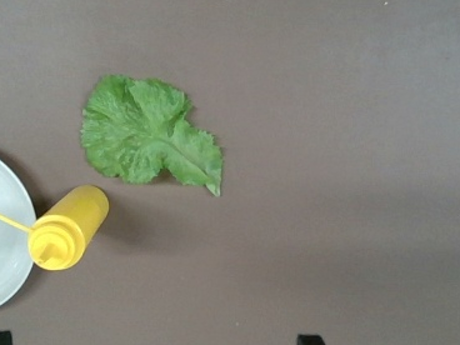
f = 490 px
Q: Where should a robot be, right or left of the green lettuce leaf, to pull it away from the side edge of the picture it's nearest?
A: Right.
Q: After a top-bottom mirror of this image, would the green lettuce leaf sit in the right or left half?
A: Left.
